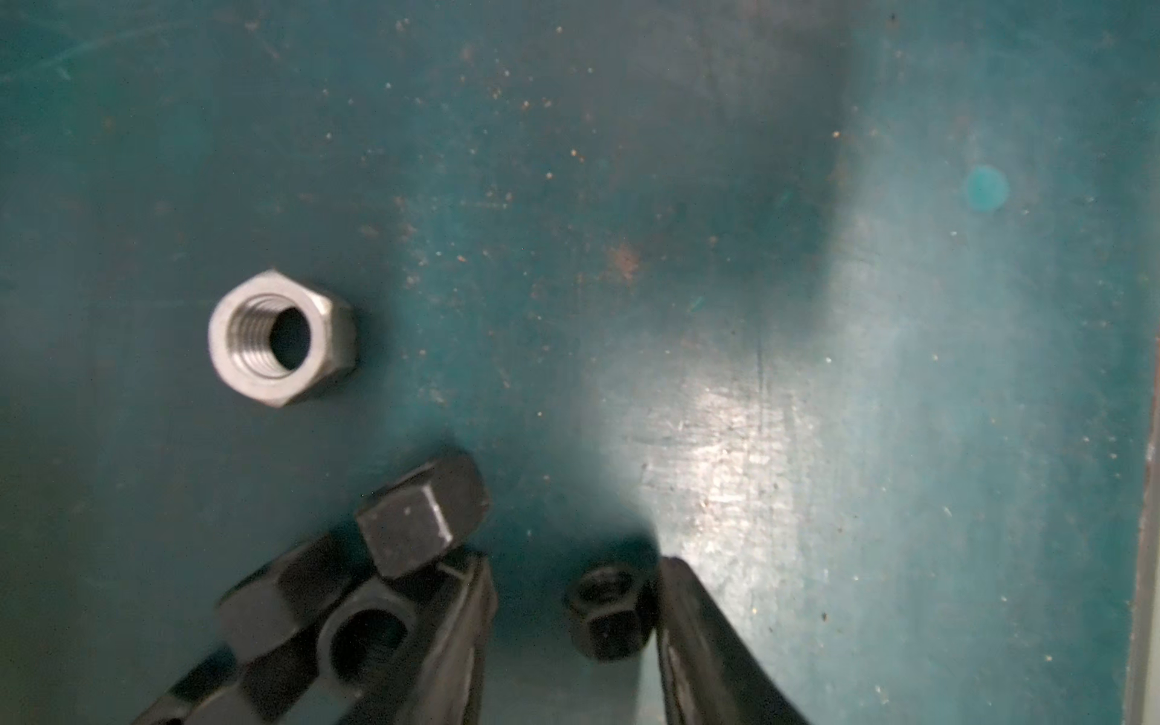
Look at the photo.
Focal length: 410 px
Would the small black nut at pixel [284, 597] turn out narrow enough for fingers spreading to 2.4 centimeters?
Yep.

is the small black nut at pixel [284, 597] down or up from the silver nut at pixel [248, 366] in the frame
Down.

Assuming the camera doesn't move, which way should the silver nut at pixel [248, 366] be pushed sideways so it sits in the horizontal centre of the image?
Right.

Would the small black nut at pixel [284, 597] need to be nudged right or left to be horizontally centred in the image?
Right.

